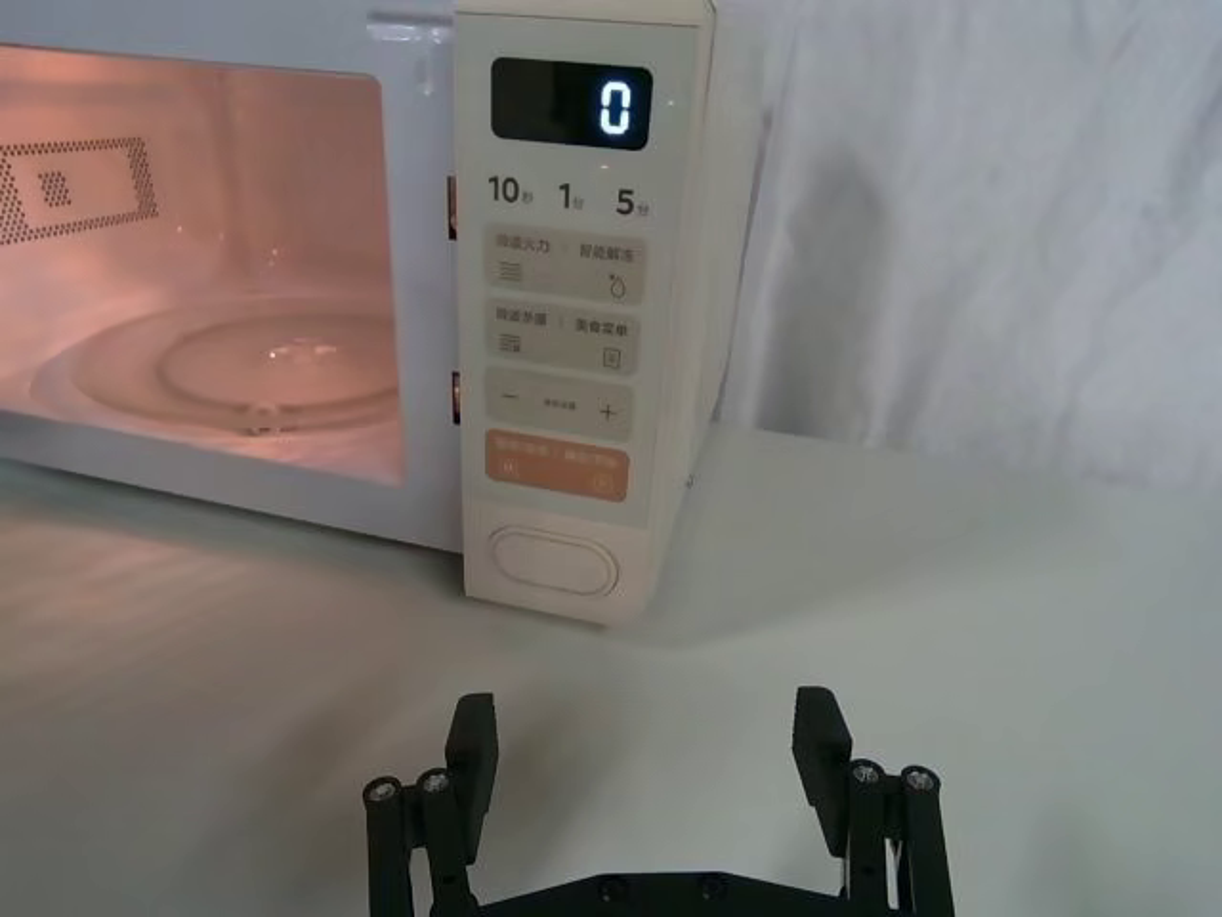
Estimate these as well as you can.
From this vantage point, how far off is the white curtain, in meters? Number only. 0.540
